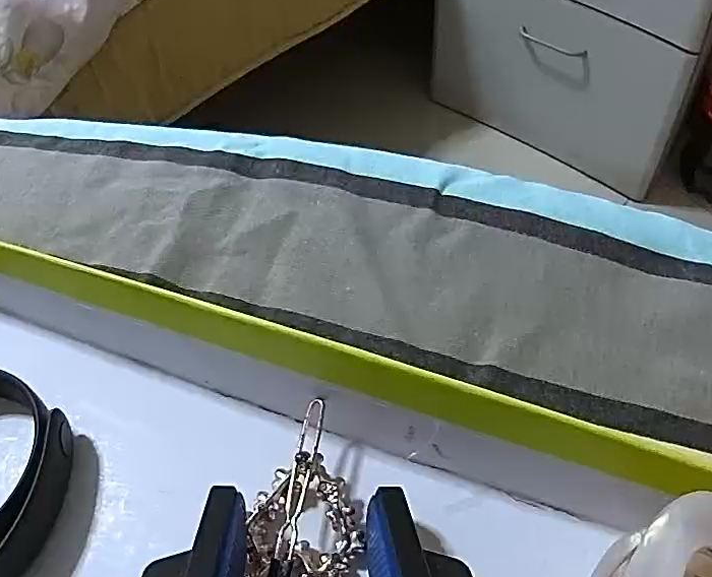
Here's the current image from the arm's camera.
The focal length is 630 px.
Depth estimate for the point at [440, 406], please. 0.116 metres.
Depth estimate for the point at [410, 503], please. 0.127 metres.
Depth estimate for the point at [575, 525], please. 0.123 metres.
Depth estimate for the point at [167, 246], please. 0.172 metres.
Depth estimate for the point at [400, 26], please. 1.090 metres.
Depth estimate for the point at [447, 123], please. 0.970 metres.
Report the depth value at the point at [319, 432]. 0.129 metres.
